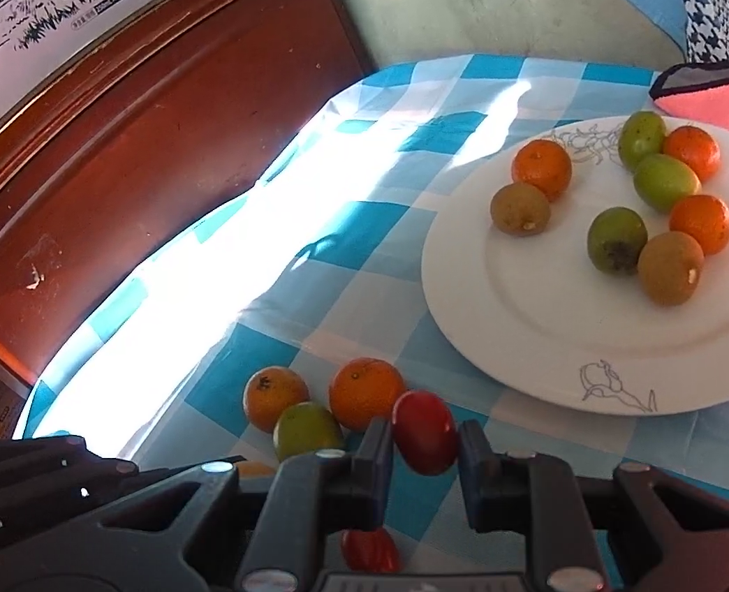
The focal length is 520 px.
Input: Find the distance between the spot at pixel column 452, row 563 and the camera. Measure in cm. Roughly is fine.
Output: 16 centimetres
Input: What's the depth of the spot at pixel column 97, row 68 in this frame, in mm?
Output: 302 millimetres
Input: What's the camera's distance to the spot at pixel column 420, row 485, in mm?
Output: 192 millimetres
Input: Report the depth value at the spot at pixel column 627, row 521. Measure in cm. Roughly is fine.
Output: 7 centimetres
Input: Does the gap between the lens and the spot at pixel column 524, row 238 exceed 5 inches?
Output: yes
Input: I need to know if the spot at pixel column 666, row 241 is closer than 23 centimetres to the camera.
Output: yes
